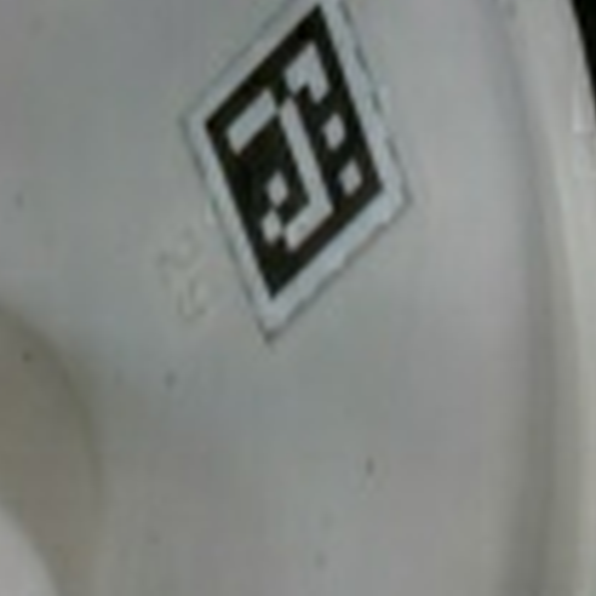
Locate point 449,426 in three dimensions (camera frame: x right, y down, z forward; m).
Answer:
(0.024, 0.011, 0.149)

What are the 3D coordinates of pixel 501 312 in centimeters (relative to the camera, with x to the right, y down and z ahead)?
(3.1, 0.1, 14.4)

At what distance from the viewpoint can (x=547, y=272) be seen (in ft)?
0.469

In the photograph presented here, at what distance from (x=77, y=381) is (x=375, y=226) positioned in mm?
48

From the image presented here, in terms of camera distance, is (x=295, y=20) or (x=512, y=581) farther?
(x=512, y=581)

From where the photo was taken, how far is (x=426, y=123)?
0.135m

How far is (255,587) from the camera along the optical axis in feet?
0.504

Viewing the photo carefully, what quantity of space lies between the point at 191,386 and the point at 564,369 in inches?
2.26

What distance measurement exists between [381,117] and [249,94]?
2.0cm

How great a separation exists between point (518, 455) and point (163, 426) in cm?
5.7

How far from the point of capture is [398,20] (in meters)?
0.131

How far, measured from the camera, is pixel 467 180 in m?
0.138

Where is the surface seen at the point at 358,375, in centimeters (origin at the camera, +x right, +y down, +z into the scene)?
(0.9, 0.7, 14.5)

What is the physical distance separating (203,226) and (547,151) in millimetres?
49

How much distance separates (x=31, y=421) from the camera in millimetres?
131

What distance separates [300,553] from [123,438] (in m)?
0.031

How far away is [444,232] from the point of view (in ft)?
0.459

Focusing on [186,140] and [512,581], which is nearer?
[186,140]

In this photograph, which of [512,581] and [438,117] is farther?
[512,581]

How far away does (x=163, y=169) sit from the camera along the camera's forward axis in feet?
0.438

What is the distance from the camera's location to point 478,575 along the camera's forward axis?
0.512 feet
